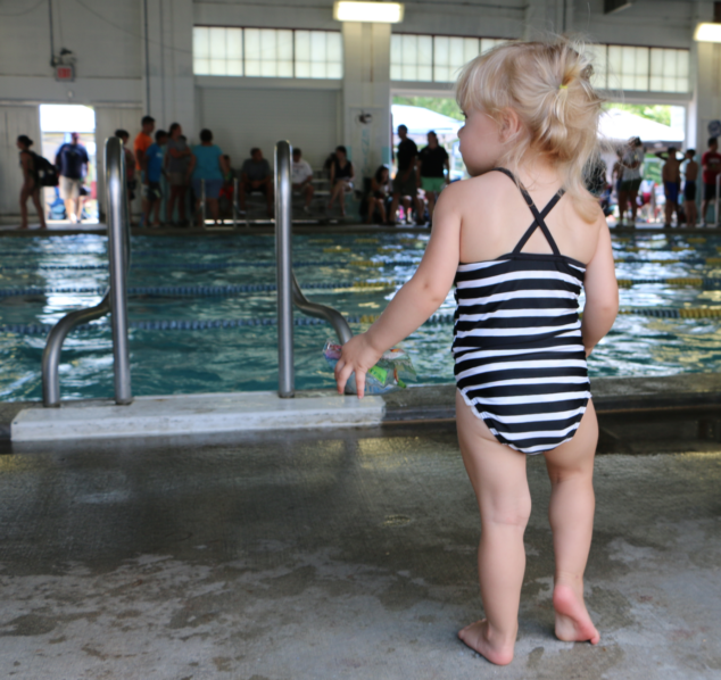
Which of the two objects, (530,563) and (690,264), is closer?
(530,563)

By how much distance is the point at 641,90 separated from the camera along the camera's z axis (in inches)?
736

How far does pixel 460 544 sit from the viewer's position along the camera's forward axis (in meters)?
1.83

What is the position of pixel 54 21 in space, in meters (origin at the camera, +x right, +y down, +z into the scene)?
(-6.21, -6.46, 16.19)

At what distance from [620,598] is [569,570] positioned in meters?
0.22

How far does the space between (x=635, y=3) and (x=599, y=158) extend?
753 inches

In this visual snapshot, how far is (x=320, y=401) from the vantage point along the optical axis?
9.34 feet

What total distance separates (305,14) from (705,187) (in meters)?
9.03

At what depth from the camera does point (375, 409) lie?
2.78m

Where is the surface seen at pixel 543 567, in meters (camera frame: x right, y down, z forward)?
(0.39, 0.49, 1.71)

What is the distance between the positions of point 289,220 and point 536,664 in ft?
5.95

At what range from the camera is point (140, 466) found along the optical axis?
2.35m

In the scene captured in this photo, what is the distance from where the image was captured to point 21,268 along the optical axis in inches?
343

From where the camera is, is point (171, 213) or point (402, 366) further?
point (171, 213)

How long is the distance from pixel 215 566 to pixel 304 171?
14552 mm

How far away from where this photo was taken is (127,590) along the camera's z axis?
5.26 feet

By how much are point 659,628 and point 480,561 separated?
1.23 feet

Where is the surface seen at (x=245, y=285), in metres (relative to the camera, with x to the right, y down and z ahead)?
(-1.00, -0.47, 6.93)

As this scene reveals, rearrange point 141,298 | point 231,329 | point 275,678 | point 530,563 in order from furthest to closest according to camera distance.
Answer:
1. point 141,298
2. point 231,329
3. point 530,563
4. point 275,678

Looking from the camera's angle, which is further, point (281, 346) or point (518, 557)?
point (281, 346)

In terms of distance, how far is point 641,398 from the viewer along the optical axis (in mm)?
2963

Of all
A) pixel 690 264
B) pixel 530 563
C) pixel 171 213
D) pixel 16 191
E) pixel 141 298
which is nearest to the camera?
pixel 530 563

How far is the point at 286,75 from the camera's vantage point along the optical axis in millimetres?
17047
